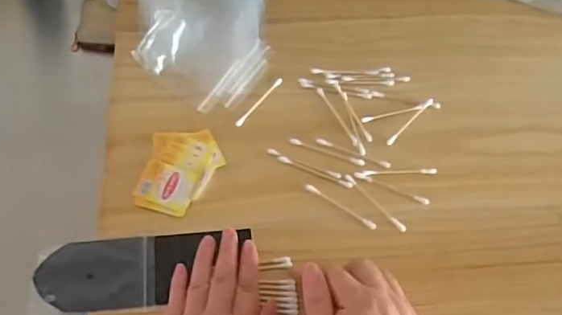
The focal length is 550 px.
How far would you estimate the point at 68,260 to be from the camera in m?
0.455

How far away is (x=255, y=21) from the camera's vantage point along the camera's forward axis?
0.583m

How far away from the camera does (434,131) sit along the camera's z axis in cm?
56.4

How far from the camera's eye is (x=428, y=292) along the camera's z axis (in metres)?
0.478

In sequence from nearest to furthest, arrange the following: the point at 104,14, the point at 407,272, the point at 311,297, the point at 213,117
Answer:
1. the point at 311,297
2. the point at 407,272
3. the point at 213,117
4. the point at 104,14

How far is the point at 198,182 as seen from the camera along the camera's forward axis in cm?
50.2

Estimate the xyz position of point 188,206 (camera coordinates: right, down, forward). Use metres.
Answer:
(-0.084, 0.044, 0.491)

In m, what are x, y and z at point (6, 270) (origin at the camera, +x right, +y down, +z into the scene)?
(-0.247, 0.102, 0.485)

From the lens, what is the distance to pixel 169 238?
0.476 meters

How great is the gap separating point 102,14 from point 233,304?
1.254 feet

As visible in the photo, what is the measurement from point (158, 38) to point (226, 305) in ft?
0.905

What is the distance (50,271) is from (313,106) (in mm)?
289

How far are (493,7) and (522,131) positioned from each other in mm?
168

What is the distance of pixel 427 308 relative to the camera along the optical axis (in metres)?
0.471

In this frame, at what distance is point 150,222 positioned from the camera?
1.576ft

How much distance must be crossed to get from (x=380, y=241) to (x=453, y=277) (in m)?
0.070

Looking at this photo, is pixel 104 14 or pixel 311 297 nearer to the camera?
pixel 311 297

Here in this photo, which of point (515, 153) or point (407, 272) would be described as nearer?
point (407, 272)

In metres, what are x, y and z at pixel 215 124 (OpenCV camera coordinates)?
(-0.064, -0.032, 0.536)

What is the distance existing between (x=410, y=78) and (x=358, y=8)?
0.346ft

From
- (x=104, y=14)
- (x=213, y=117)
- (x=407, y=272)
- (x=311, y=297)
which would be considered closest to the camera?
(x=311, y=297)

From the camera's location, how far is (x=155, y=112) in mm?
535

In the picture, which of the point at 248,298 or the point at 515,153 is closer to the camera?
the point at 248,298
